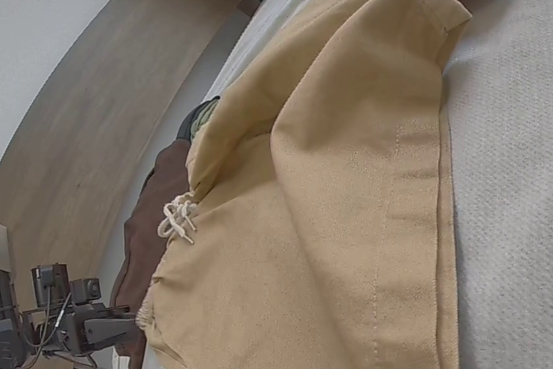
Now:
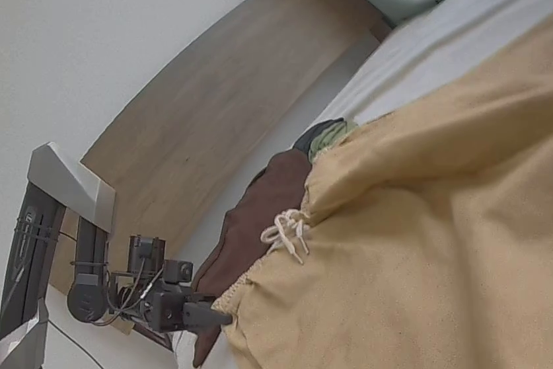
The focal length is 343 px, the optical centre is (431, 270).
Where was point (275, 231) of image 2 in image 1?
[167, 222]
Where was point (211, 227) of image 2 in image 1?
[117, 245]
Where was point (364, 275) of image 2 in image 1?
[245, 227]
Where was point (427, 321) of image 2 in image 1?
[298, 243]
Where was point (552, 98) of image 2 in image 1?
out of view
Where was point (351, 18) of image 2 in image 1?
out of view
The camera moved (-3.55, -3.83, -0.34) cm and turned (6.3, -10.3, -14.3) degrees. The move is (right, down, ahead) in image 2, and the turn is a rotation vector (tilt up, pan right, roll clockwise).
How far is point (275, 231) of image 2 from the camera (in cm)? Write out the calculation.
Match in image 1: (167, 222)
Lens distortion: too large to triangulate
Depth by eye ≈ 44.1 cm
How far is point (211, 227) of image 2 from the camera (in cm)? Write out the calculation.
Match in image 1: (117, 245)
Lens distortion: too large to triangulate
Depth by eye ≈ 90.3 cm
